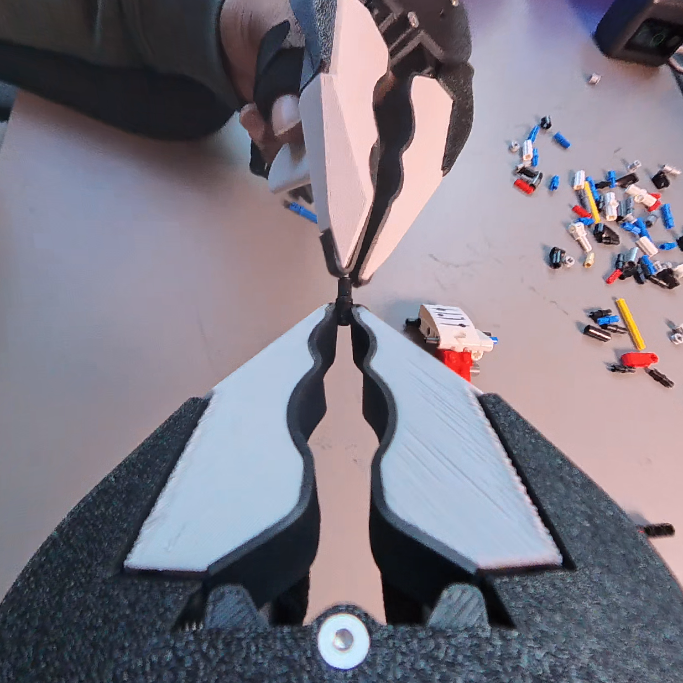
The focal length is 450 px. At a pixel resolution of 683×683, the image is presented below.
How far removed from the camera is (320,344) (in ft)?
0.39

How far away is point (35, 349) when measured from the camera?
8.79 inches

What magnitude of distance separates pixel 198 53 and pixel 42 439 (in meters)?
0.22

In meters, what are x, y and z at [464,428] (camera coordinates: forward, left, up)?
(0.087, -0.025, -0.018)

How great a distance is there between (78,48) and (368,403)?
30.2 centimetres

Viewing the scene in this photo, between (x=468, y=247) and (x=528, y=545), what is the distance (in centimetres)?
27.3

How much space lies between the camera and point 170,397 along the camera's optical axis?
22.8 centimetres

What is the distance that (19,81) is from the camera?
28.0 cm

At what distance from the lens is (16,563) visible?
18.6cm

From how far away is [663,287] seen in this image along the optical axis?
0.34 metres

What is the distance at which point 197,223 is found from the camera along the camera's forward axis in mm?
274

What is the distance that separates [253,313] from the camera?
257 millimetres

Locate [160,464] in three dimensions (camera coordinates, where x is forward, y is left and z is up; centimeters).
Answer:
(7.9, 3.2, -2.2)

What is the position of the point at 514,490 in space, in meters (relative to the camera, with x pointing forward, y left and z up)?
(0.074, -0.029, -0.025)

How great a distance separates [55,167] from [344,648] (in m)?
0.31

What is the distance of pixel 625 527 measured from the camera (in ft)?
0.22
